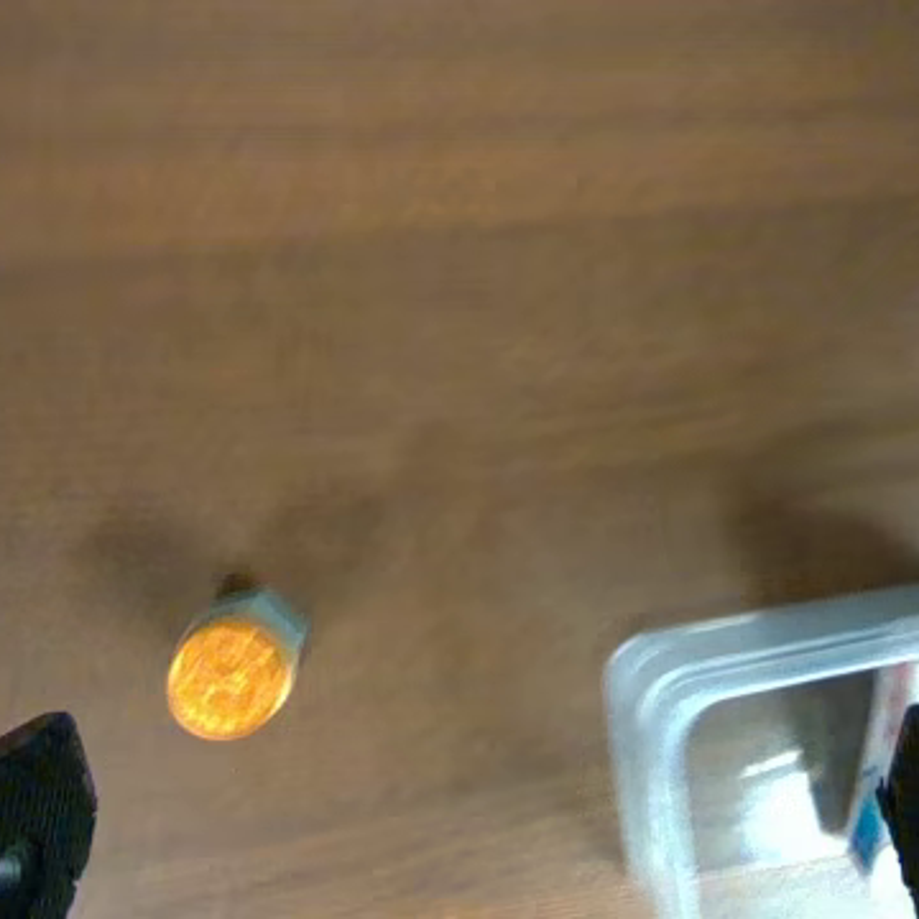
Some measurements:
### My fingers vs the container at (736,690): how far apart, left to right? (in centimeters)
right: 7.3cm

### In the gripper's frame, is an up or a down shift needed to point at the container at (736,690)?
down

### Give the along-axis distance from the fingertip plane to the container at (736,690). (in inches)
4.9in

